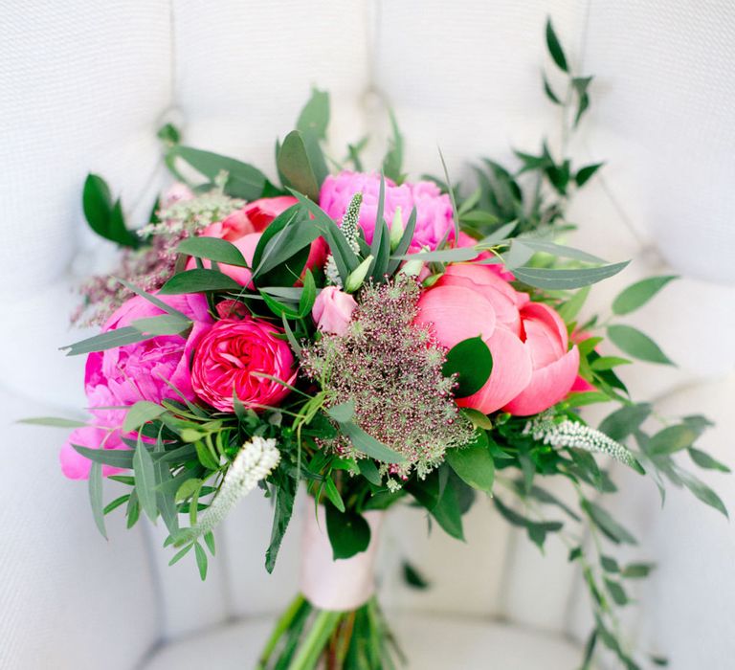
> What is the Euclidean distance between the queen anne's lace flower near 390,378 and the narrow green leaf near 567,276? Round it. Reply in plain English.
About 5 inches, straight-line.
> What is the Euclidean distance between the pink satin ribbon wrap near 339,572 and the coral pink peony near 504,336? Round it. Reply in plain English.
About 13 inches, straight-line.
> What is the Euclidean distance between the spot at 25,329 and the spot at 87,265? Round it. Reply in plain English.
About 3 inches, straight-line.
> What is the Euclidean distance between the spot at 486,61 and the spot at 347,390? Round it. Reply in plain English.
About 15 inches, straight-line.
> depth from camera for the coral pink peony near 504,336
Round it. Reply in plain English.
I'd estimate 25 inches.
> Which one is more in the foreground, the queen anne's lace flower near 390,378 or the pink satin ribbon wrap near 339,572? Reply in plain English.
The queen anne's lace flower.
